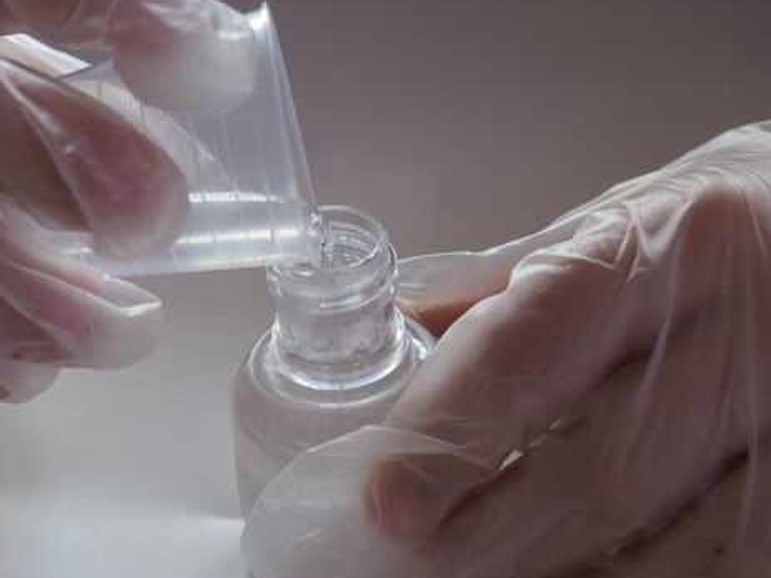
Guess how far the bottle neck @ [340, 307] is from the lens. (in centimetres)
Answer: 28.8 centimetres
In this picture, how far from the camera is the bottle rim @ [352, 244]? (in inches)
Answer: 12.0 inches
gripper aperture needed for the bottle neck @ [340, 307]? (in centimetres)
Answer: 2.3 centimetres
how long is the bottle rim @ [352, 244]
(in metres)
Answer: 0.020 metres
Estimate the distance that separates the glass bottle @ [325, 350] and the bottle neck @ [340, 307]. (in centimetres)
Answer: 1.3 centimetres
